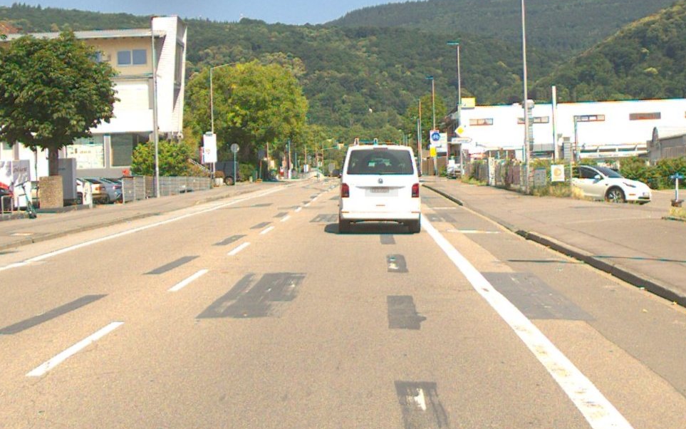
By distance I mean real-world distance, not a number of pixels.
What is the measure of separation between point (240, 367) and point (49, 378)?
56.2 inches

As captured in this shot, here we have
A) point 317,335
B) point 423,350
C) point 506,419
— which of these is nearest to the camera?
point 506,419

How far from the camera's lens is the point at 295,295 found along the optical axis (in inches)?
549

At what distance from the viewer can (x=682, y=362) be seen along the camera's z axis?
910 centimetres

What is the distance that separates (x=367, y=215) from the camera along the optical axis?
25478 mm

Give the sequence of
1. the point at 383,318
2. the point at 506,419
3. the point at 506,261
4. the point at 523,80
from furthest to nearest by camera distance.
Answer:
1. the point at 523,80
2. the point at 506,261
3. the point at 383,318
4. the point at 506,419

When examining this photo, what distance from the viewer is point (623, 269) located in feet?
52.3

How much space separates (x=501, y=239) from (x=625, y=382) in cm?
1727

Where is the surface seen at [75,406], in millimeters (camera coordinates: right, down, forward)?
(-1756, 1199, 7631)

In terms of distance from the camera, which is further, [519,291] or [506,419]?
[519,291]

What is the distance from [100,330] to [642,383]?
18.0 ft

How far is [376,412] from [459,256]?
498 inches

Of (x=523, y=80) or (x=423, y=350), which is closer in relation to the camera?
(x=423, y=350)

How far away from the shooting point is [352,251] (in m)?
21.2

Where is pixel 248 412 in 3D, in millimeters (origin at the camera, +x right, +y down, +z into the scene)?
(-601, 1190, 7357)

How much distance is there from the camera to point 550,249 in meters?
21.7

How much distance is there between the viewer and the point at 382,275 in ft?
53.8

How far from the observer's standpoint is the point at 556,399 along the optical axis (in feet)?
25.2

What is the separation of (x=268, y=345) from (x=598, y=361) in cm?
283

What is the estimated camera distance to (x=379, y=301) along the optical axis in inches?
531

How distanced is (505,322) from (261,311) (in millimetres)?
2687

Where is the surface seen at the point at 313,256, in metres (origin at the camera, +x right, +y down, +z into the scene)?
(-0.50, 0.69, 19.94)

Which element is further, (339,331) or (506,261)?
(506,261)
